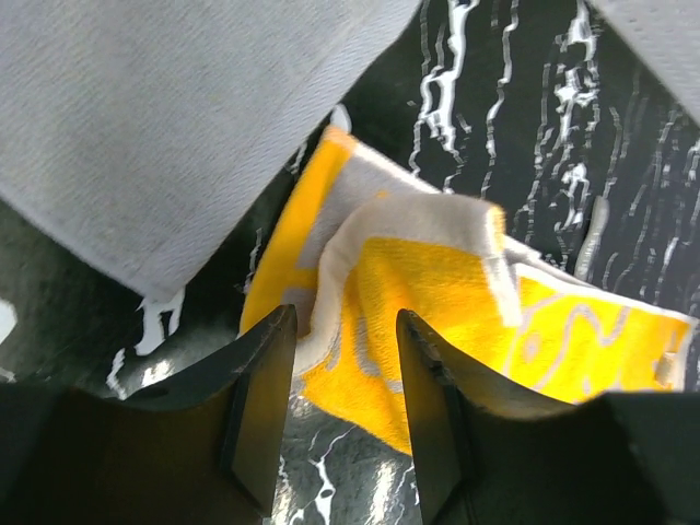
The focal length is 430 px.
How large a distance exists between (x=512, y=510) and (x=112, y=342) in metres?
0.127

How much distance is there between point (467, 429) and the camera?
65 mm

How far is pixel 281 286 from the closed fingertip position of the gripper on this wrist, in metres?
0.029

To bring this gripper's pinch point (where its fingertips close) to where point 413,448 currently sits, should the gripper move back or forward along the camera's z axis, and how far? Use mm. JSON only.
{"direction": "back", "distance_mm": 32}

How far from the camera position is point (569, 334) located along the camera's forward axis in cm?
28.9

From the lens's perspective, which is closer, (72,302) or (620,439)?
(620,439)

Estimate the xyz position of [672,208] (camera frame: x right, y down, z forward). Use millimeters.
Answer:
(278, -50, 366)

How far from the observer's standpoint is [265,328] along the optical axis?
12.1 centimetres

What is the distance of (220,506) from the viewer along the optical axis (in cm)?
7.5

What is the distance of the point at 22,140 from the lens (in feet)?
0.346

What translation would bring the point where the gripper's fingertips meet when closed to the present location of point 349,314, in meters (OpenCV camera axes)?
(0.001, -0.001, 0.016)

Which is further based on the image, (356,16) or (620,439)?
(356,16)

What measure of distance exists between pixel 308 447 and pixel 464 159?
15.5 centimetres

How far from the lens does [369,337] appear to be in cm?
16.6

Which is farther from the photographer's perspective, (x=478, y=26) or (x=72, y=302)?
(x=478, y=26)

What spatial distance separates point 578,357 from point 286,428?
0.227 meters

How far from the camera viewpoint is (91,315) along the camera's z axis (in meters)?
0.131

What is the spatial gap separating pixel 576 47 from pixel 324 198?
0.616 ft

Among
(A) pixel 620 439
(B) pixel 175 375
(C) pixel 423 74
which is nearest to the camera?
(A) pixel 620 439

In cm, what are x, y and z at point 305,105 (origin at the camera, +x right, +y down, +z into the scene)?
(-1.6, -5.7, 15.1)

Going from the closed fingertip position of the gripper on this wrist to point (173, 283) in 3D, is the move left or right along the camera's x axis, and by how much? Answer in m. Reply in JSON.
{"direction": "left", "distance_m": 0.058}

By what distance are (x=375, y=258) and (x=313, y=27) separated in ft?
0.267

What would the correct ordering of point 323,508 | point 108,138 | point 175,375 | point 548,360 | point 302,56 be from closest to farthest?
point 175,375 → point 108,138 → point 302,56 → point 323,508 → point 548,360

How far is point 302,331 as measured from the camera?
16.7 centimetres

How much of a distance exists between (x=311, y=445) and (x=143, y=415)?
162mm

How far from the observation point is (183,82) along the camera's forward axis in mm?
126

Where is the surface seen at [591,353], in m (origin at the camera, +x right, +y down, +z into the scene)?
(0.179, 0.065, 0.315)
